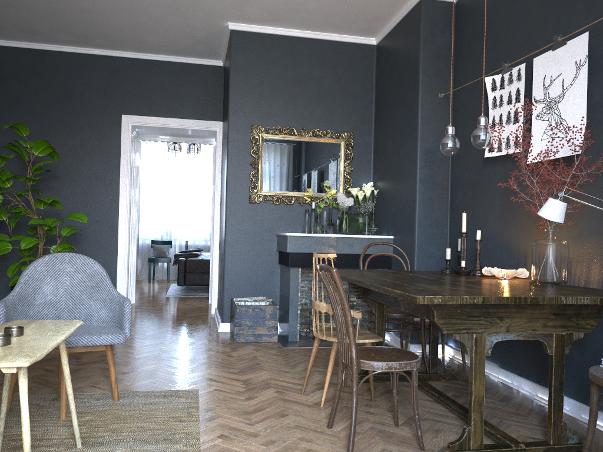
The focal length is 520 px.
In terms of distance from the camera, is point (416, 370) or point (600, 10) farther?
point (600, 10)

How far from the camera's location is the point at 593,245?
2789mm

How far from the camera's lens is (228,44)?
5.36 m

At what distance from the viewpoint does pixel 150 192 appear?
10409 millimetres

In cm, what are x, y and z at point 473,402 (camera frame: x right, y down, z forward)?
(74, 72, 224)

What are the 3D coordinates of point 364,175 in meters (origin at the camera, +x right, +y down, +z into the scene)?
(0.65, -0.61, 5.38)

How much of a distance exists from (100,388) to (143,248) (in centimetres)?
754

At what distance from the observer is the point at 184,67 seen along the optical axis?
6126 mm

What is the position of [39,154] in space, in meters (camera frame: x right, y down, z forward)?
(-2.39, -0.73, 4.77)

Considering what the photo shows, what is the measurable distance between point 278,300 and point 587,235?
303cm

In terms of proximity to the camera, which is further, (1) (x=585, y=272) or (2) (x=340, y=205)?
(2) (x=340, y=205)

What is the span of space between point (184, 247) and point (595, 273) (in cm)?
875

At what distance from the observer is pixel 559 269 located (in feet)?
8.79

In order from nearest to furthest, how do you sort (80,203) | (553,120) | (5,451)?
(5,451) → (553,120) → (80,203)

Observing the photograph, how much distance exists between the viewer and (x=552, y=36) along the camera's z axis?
3.17 m

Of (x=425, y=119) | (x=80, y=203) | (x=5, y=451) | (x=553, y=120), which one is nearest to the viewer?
(x=5, y=451)

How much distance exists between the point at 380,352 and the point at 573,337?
0.86 metres

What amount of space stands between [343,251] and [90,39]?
358 centimetres

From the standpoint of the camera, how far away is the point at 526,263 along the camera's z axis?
3352 millimetres

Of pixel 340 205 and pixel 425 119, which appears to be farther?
pixel 340 205

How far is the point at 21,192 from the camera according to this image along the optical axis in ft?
16.6

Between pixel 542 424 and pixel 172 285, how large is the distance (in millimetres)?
7633

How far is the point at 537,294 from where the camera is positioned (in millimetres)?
2192
